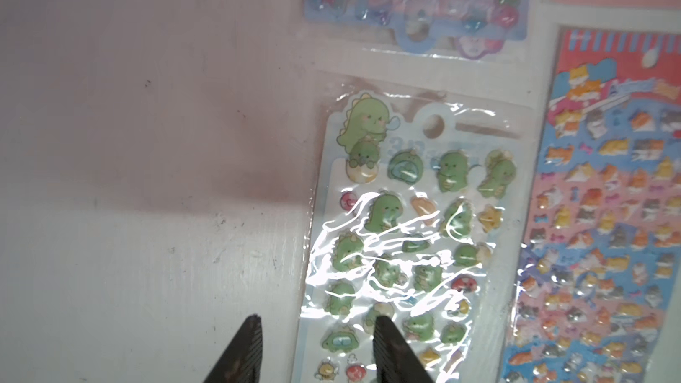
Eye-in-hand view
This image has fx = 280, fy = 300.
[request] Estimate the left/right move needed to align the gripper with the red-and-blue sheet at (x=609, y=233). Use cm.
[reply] right: 16 cm
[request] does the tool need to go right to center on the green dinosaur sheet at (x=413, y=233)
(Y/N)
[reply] Y
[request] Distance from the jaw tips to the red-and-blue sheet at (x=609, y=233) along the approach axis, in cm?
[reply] about 6 cm
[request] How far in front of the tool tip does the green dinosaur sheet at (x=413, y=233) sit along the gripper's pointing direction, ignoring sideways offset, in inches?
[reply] about 2 in
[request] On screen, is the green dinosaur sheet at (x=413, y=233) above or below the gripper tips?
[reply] above
